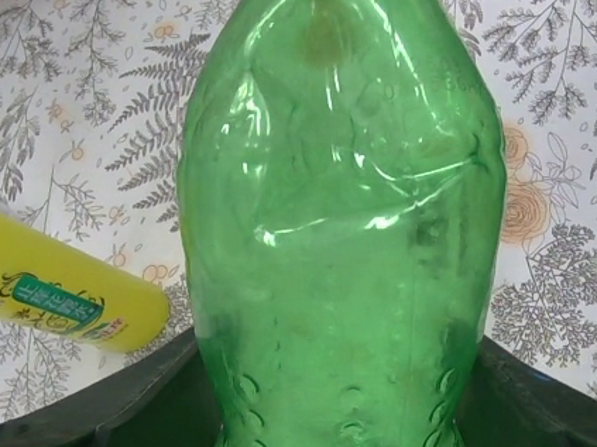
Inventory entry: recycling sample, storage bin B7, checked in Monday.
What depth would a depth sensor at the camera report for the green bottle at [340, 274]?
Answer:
88 millimeters
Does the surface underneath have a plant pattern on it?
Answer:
Yes, leaves and branches.
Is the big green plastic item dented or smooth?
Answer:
Dented
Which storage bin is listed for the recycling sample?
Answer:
The recycling sample is listed in storage bin B7.
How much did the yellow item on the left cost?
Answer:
The photo doesn't show what the yellow item cost.
